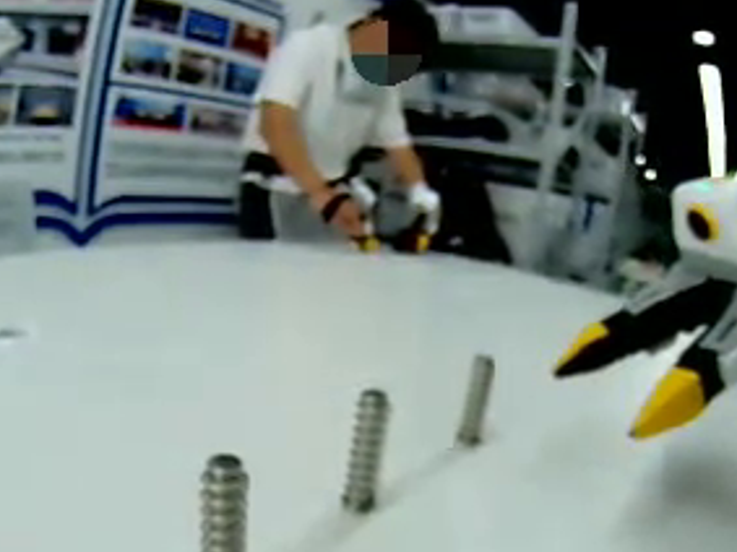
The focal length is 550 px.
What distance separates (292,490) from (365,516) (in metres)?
0.041

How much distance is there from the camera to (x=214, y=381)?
39.1 centimetres

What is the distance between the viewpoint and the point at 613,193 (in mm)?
3358

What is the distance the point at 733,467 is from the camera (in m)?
0.360

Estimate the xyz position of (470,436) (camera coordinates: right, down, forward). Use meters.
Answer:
(0.065, 0.100, 0.335)

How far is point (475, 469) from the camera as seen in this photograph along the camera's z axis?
0.306 meters

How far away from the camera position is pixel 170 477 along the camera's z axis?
0.819 feet

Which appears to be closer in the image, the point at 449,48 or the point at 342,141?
the point at 342,141

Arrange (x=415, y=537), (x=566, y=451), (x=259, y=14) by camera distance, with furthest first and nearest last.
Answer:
1. (x=259, y=14)
2. (x=566, y=451)
3. (x=415, y=537)

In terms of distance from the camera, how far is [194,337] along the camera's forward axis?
0.497 meters

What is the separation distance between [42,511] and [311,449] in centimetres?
15.6

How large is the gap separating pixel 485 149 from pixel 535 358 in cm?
194.0

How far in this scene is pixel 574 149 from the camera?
3093 millimetres

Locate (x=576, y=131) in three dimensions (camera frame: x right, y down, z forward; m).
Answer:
(1.178, -0.895, 3.004)

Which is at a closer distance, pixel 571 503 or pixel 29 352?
pixel 571 503

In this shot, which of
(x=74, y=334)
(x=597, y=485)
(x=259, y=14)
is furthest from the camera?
(x=259, y=14)

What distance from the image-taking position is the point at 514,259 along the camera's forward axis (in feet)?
8.110

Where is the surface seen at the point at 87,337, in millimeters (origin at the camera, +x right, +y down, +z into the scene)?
(-258, 44, 462)

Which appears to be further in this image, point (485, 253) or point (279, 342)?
point (485, 253)

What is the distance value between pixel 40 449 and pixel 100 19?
2336 millimetres

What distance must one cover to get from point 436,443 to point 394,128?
1444 mm

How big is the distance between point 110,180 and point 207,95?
2.118 ft

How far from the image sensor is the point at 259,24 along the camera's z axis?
8.835ft
